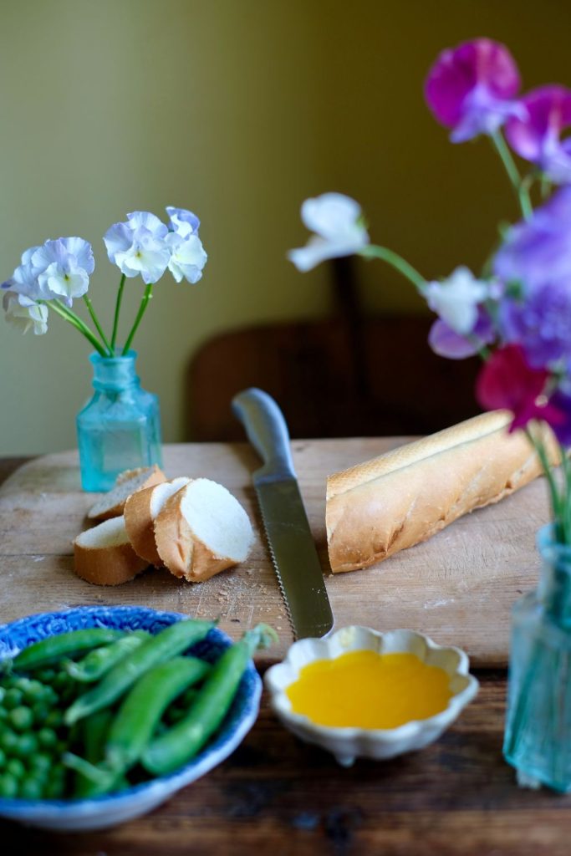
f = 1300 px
**What's the grasp width for the baguette at column 425, row 488?**
To fit around the baguette at column 425, row 488, the fingers should spread 0.065 metres.

**Along the viewing direction, how far away is the green pea pod at column 206, row 706?**
The green pea pod at column 206, row 706 appears at a camera distance of 0.669 metres.

**the turquoise glass vase at column 116, row 423, width**
A gripper closing on the turquoise glass vase at column 116, row 423 needs an opening of about 0.067 metres.

**How wide is the green pea pod at column 206, row 706, so I know how far to open the claw?**
The estimated width of the green pea pod at column 206, row 706 is 0.016 metres.

**What is the maximum extent of the green pea pod at column 206, row 706?**
The physical length of the green pea pod at column 206, row 706 comes to roughly 0.096 metres.

**What's the real length of the turquoise glass vase at column 116, row 423, longest dimension?**
The longest side of the turquoise glass vase at column 116, row 423 is approximately 0.114 metres.

**which one is more distant the bread knife at column 285, row 515 or the yellow melted butter at column 369, row 690**
Of the bread knife at column 285, row 515 and the yellow melted butter at column 369, row 690, the more remote from the camera is the bread knife.

